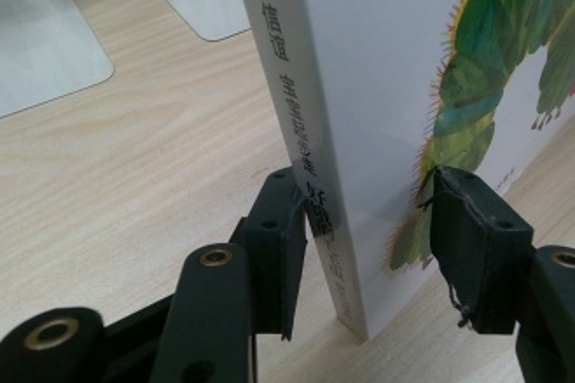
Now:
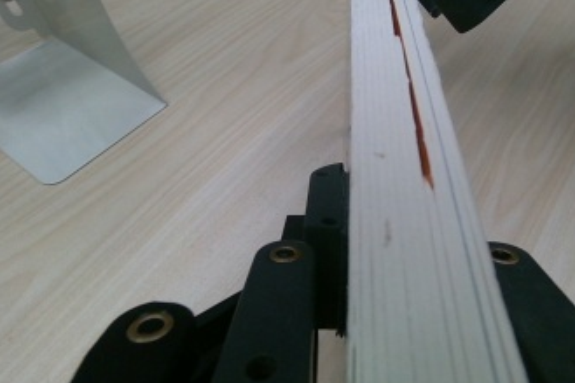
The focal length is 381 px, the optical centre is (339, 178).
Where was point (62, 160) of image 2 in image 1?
[220, 23]
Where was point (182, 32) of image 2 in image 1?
out of view
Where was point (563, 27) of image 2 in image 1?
out of view
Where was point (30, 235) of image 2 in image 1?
[186, 75]
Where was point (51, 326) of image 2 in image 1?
[196, 150]
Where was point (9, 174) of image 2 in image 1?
[174, 23]
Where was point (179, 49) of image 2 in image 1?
out of view
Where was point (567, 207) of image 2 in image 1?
out of view
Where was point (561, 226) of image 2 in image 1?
out of view
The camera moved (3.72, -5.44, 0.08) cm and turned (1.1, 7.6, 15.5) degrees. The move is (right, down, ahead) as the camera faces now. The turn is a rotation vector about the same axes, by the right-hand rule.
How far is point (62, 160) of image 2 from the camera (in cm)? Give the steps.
Match in image 1: (220, 23)
Lens distortion: small
Without the rotation = (220, 23) rotated by (-1.1, -7.6, -15.5) degrees = (124, 69)
Disparity in y = 69 − 160 = -91 px
Pixels from centre = 69 − 178 = -109 px
Depth = (focal length × move down − pixels from centre × move ahead) / disparity = (381 × (-5.44) − (-109) × 0.08) / (-91) = (-2072.64 − (-8.72)) / (-91) = -2063.92 / (-91) = 22.7 cm
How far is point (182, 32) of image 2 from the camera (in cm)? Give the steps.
Match in image 1: out of view, so can't triangulate
Depth ≈ 30.4 cm
